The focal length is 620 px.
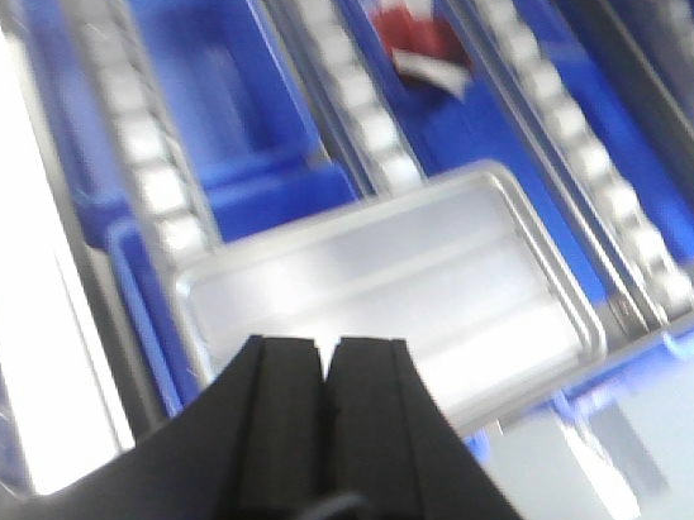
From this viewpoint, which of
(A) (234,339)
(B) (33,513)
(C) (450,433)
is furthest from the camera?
(A) (234,339)

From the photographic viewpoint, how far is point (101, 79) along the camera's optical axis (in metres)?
0.40

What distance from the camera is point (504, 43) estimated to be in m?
0.54

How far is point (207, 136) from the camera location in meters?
0.93

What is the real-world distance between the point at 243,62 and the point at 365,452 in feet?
2.93

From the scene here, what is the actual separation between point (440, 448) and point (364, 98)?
563 mm

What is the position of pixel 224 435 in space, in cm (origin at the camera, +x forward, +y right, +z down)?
(8.5, -1.7, 2.4)

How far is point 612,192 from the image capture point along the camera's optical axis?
45.8 centimetres

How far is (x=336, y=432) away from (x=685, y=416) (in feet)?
3.89

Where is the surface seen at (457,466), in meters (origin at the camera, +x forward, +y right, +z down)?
(0.084, 0.014, 0.027)

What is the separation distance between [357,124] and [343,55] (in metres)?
0.12

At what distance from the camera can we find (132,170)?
0.38 meters

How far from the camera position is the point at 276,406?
0.10 m

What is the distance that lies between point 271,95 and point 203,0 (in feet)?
1.07

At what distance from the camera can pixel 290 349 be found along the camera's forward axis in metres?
0.11

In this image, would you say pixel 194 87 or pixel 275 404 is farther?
pixel 194 87

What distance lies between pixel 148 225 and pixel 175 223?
15 millimetres

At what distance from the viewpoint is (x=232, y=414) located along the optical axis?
0.09 m

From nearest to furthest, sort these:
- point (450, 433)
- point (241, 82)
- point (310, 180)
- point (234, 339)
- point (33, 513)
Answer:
point (33, 513)
point (450, 433)
point (234, 339)
point (310, 180)
point (241, 82)

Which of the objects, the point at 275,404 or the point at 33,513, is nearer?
the point at 33,513

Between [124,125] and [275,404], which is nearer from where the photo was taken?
[275,404]

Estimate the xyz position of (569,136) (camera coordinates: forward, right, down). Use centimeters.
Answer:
(47.8, 16.5, -9.3)

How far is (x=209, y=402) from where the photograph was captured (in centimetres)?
9.4
